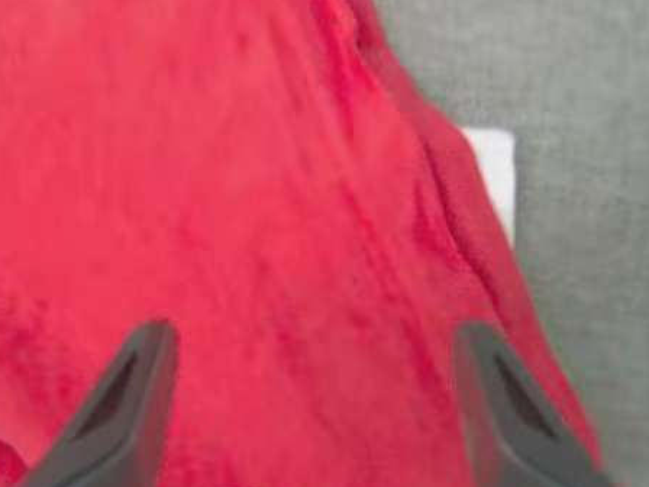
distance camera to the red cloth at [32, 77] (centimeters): 17
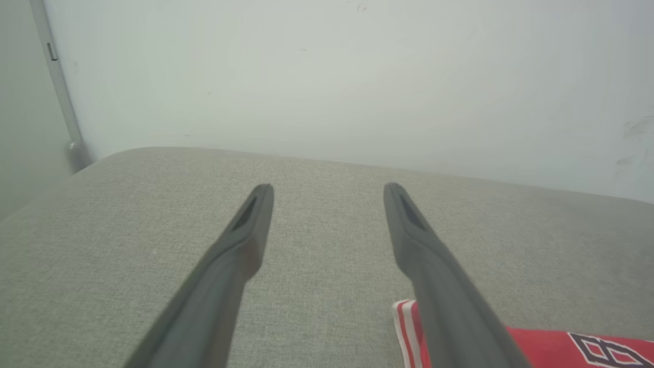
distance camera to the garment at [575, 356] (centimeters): 20
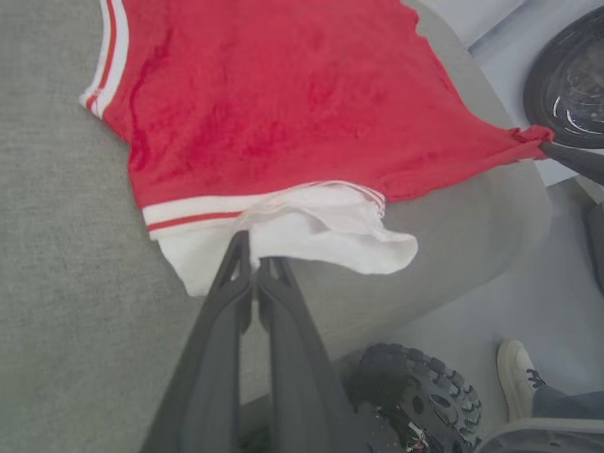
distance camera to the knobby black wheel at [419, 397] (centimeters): 52
